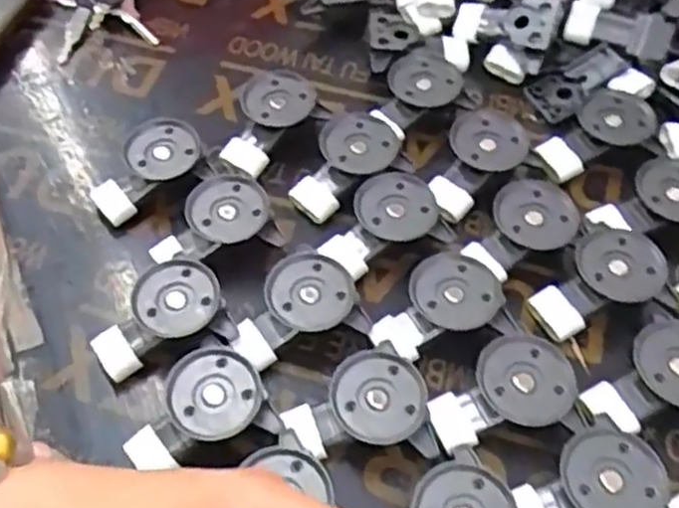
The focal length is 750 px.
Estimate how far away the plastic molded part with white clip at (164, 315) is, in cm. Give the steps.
Endpoints: (94, 353), (214, 274)
Actual span ≈ 7.2 cm
Span in the image = sqrt((214 - 94)^2 + (353 - 274)^2) = 144 px
Distance from the camera = focal length * actual span / span in the image = 750 * 7.2 / 144 = 37.5 cm
